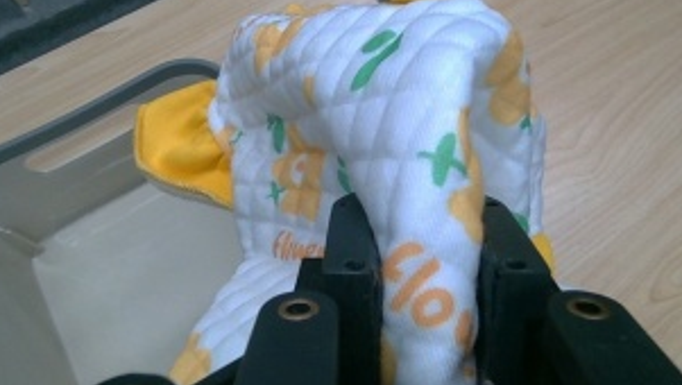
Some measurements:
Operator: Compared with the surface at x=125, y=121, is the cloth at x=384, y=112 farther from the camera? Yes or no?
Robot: no
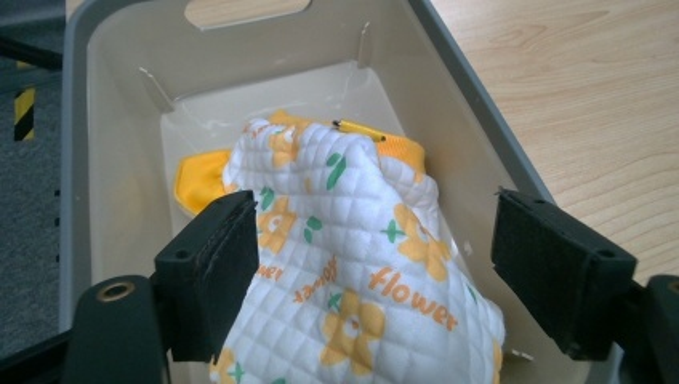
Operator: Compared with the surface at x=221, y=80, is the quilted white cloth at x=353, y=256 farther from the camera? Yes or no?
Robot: no
